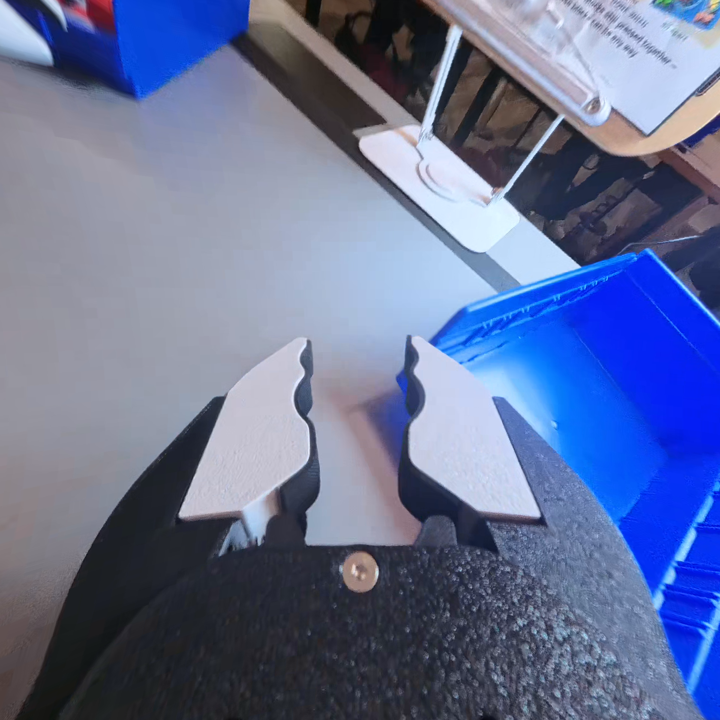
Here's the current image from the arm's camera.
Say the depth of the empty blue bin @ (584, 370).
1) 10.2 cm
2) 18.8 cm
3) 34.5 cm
3
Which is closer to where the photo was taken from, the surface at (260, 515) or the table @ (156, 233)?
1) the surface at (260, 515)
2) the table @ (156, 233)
1
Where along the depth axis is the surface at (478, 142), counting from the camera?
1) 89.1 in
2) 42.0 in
1
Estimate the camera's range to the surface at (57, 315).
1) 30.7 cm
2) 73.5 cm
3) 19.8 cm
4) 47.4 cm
3
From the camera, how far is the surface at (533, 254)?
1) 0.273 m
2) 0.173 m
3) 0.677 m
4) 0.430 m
4
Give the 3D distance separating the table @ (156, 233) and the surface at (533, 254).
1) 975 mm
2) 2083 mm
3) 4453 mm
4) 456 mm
4
